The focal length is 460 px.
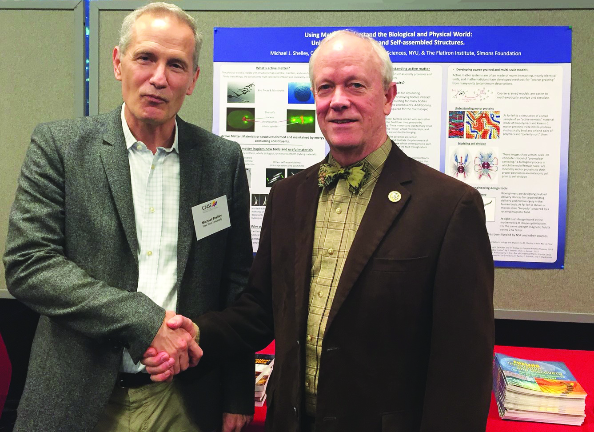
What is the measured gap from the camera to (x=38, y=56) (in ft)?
7.27

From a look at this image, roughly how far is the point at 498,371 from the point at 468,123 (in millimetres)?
1059

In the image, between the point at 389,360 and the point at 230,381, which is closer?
the point at 389,360

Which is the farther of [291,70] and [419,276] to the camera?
[291,70]

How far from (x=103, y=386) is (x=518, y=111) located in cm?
193

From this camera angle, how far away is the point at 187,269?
133 centimetres

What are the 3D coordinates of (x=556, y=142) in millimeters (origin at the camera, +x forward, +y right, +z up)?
(2006, 1141, 323)

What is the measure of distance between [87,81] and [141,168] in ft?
3.79

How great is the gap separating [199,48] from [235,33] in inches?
30.6

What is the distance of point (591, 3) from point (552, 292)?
50.1 inches

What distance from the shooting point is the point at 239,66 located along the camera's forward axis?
7.07 feet

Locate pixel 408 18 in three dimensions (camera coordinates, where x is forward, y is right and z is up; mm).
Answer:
(2068, 505, 894)

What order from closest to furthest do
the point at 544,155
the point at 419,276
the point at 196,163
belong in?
the point at 419,276 → the point at 196,163 → the point at 544,155

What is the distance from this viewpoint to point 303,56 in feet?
6.98

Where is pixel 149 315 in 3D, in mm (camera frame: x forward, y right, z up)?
(1180, -382, -256)

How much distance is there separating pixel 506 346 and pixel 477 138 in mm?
1081

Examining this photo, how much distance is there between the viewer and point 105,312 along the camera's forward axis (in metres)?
1.15

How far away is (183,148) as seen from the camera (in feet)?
4.64

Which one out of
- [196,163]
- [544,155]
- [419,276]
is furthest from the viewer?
[544,155]

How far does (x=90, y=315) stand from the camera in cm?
116

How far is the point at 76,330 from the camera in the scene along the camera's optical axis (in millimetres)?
1169

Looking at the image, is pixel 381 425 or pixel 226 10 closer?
pixel 381 425

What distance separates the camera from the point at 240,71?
2.16 meters
